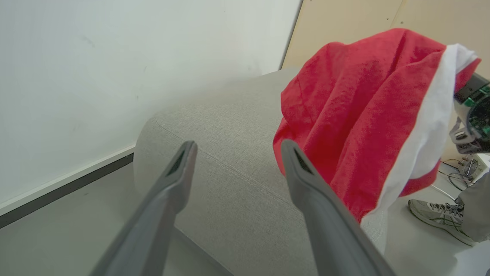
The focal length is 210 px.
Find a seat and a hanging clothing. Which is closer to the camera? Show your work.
Seat: at (217, 129), depth ~ 45.6 cm
Hanging clothing: at (355, 108), depth ~ 19.7 cm
Compare the depths: 19.7 < 45.6
Closer to the camera: hanging clothing
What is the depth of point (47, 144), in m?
0.517
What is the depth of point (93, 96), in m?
0.565
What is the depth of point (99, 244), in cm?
52.4
